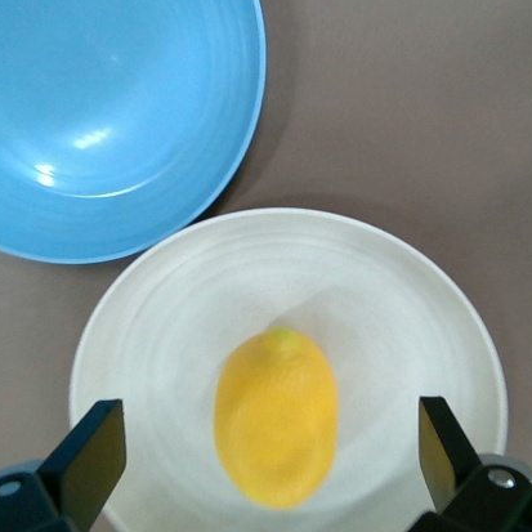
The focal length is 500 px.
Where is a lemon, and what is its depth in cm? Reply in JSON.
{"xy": [277, 418], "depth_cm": 22.1}
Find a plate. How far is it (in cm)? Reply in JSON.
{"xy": [405, 302], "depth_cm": 26.2}
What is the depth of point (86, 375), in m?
0.261
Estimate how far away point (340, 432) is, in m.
0.283
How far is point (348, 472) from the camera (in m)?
0.286
